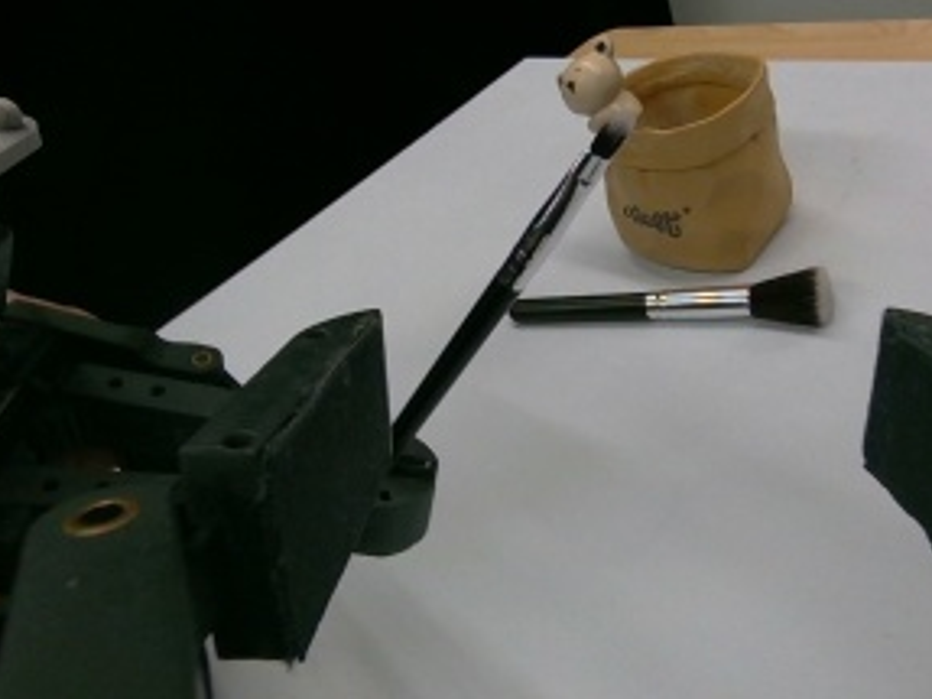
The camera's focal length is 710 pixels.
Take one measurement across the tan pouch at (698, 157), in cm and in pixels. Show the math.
Physical span: about 10.0 cm
Endpoints: (698, 53), (698, 271)
Span in pixels = 271 - 53 = 218 px
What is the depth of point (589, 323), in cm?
32.8
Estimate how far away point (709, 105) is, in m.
0.331
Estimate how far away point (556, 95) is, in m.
0.549
